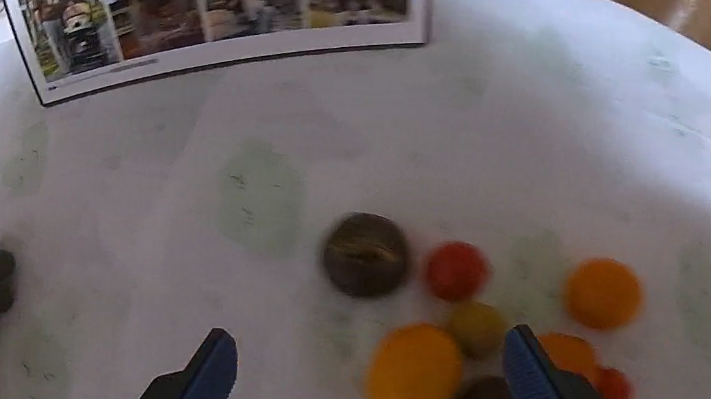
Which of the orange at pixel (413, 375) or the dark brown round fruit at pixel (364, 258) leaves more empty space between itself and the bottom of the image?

the dark brown round fruit

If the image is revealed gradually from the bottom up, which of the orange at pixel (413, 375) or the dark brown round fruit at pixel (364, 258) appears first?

the orange

